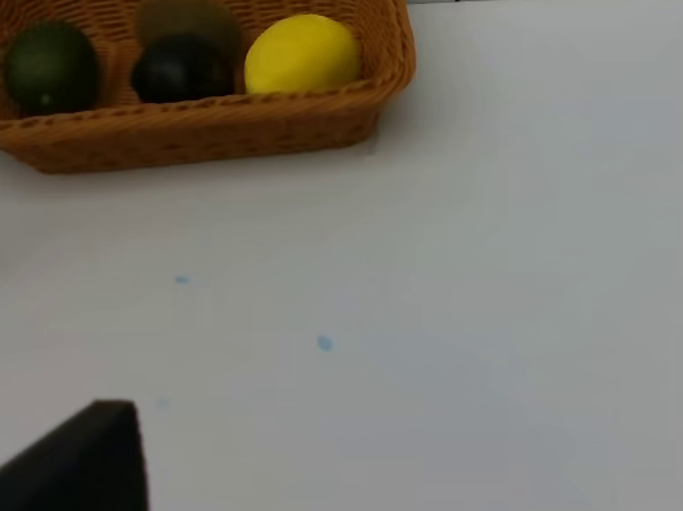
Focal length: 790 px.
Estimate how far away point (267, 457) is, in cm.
40.6
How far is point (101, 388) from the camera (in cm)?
43.8
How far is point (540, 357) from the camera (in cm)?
43.8
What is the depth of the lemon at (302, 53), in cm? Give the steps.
Real span ≈ 7.4 cm
Edge pixels: (248, 55), (359, 51)
Span in the image = √((359 - 248)² + (55 - 51)²) = 111 px
Depth = focal length · real span / span in the image = 790 · 7.4 / 111 = 52.7 cm
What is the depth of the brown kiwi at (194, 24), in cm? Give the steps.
Real span ≈ 8.3 cm
Edge pixels: (138, 14), (242, 33)
Span in the image = √((242 - 138)² + (33 - 14)²) = 106 px
Depth = focal length · real span / span in the image = 790 · 8.3 / 106 = 61.9 cm
